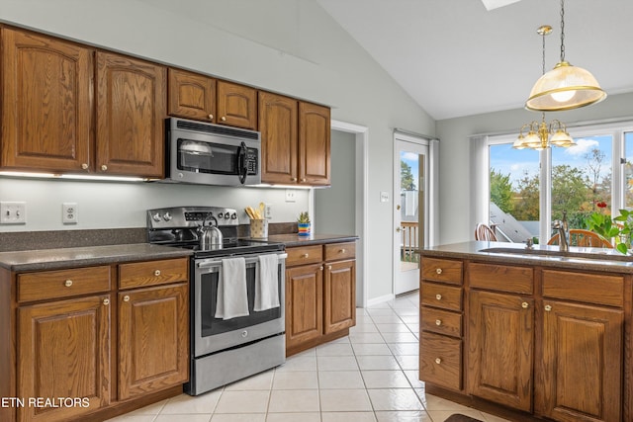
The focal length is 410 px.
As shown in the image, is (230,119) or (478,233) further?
(478,233)

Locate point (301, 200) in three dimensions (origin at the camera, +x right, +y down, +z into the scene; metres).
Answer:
(-0.15, -0.11, 4.12)

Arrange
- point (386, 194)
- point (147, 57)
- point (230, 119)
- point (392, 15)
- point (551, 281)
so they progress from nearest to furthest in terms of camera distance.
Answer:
point (551, 281), point (147, 57), point (230, 119), point (392, 15), point (386, 194)

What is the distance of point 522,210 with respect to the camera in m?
5.35

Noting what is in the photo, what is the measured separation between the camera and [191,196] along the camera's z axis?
3.21m

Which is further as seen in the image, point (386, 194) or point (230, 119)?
point (386, 194)

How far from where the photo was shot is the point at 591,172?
4766 mm

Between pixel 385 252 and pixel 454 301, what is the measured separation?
2.62 m

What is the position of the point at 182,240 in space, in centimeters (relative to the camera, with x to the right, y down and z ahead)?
(-101, 22, 310)

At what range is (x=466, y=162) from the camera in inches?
226

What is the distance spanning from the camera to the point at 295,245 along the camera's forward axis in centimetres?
323

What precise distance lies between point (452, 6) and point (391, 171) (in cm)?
197

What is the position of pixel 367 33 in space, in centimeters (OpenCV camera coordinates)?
(56, -195, 452)

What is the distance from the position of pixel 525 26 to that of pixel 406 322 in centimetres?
308

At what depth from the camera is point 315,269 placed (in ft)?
11.1

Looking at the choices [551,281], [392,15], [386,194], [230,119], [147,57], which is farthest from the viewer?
[386,194]

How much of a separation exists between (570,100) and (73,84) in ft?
8.96

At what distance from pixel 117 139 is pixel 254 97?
1169mm

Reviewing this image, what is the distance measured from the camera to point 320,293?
3.44 meters

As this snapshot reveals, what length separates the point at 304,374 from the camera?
2.96m

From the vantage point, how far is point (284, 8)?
3969 mm

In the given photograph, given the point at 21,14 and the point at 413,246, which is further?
the point at 413,246

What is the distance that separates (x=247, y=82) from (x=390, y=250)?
9.37 feet
